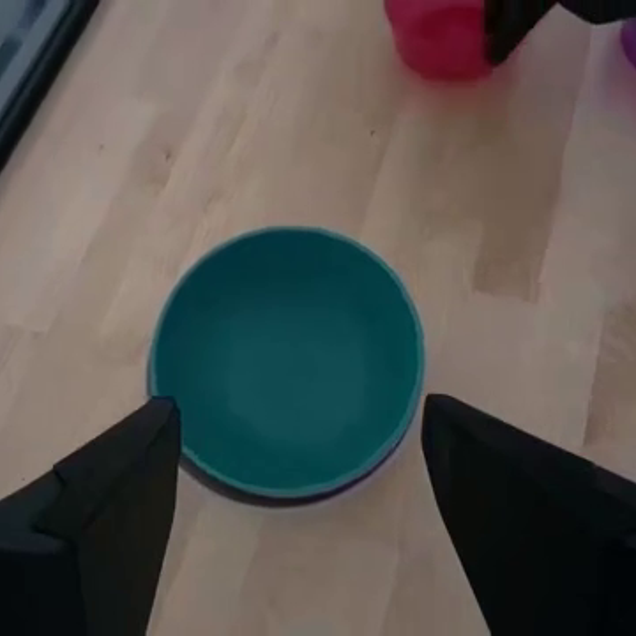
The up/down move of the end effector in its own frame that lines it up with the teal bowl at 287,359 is 3 in down.
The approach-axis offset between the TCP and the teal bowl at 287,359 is 9 in.
